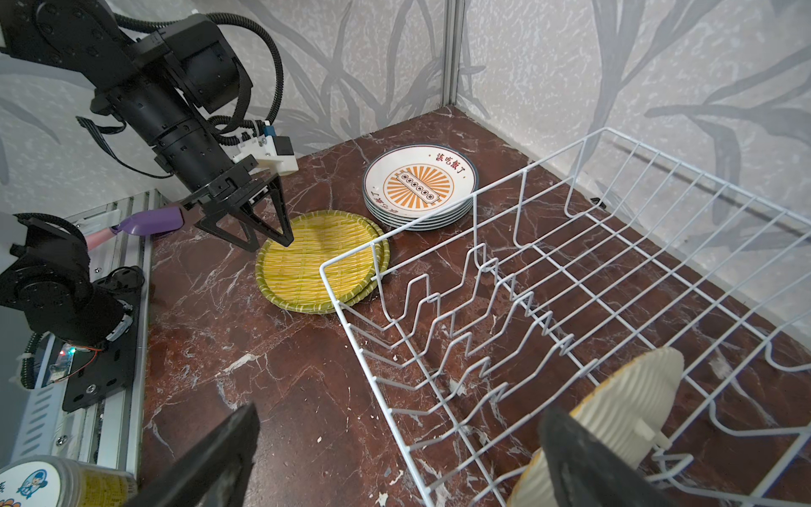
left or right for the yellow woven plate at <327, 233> Left
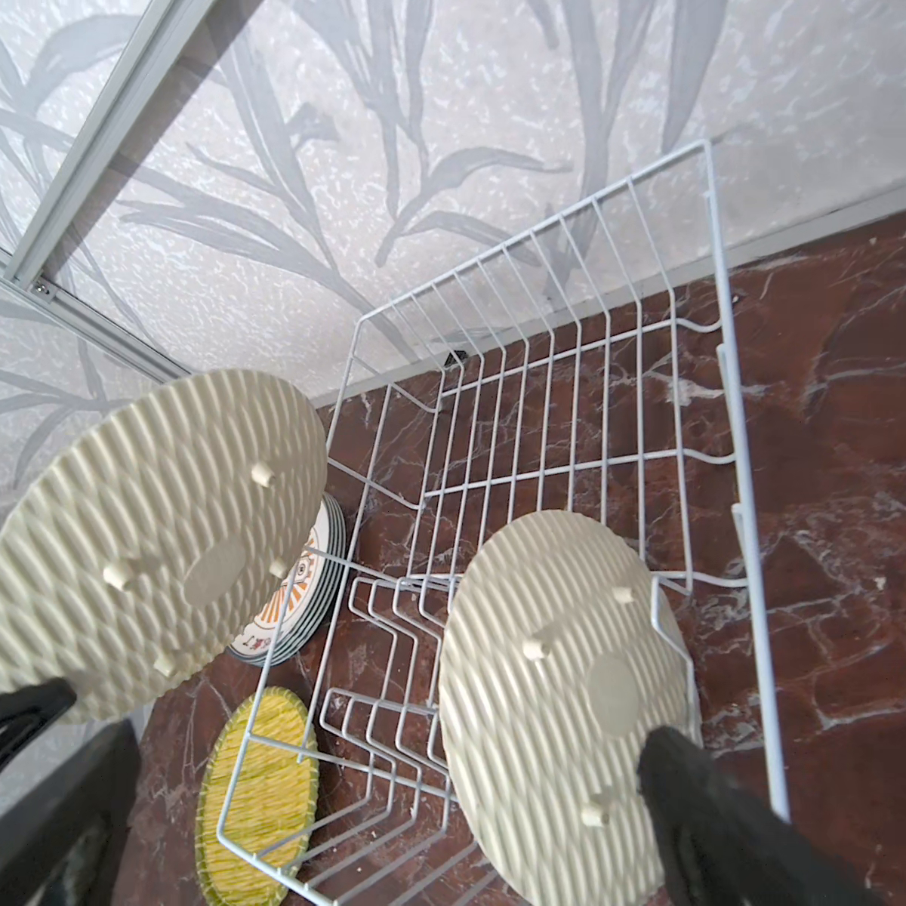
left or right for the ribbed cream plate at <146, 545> Left
